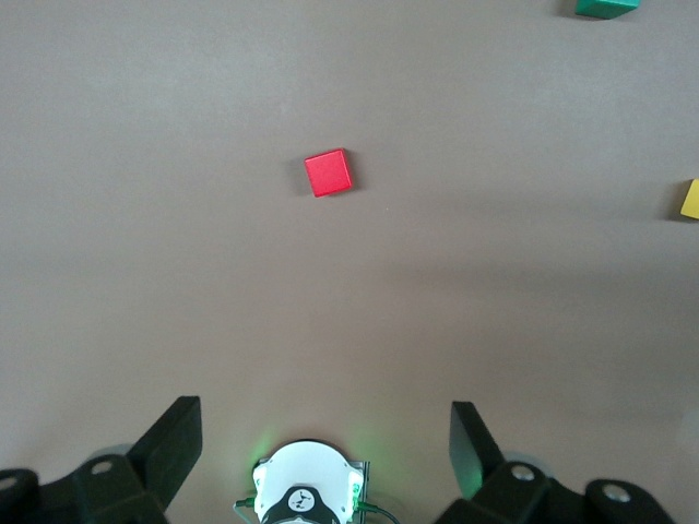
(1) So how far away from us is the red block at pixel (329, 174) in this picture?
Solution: about 52.9 cm
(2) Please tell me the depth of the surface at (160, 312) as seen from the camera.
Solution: about 64.5 cm
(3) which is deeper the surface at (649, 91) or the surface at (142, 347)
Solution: the surface at (142, 347)
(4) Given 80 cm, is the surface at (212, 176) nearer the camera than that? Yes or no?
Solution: yes
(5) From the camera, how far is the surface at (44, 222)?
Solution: about 60.3 cm
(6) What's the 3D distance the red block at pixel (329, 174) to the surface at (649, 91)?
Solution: about 42.6 cm
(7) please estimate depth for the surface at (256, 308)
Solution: about 64.0 cm
